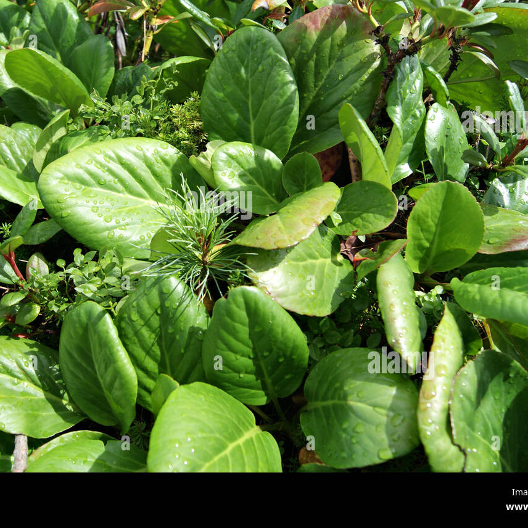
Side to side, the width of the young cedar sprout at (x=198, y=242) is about 7.6 cm.
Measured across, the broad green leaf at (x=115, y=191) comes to 9.5 cm.
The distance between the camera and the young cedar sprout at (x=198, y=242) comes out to 50.6 cm.
